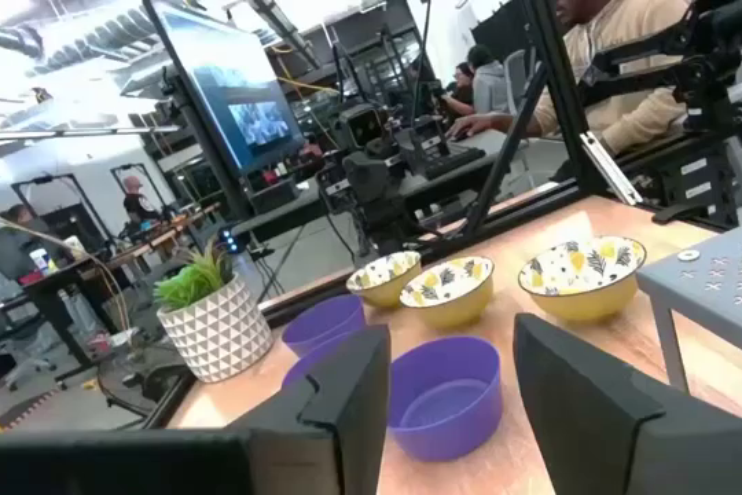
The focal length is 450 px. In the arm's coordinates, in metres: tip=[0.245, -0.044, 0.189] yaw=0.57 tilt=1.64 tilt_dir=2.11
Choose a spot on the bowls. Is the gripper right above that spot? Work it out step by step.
Bowls: at (437, 392)
Spot straight below the gripper: below the picture
Gap right in the picture ≈ -0.054 m
Gap up in the picture ≈ 0.273 m
Picture right, in the arm's axes = (cos(yaw), sin(yaw)) = (cos(0.57), sin(0.57)) = (0.842, 0.540)
Picture up, in the arm's axes = (-sin(yaw), cos(yaw)) = (-0.540, 0.842)
Move = gap right × picture right + gap up × picture up = -0.054 × (0.842, 0.540) + 0.273 × (-0.540, 0.842) = (-0.193, 0.201) m
Target = tip + move = (0.245, -0.044) + (-0.193, 0.201) = (0.052, 0.157) m
Length of the move = √((-0.193)² + 0.201²) = 0.279 m
Lined up (within 0.02 m)? 0.279 ≥ 0.02, so no
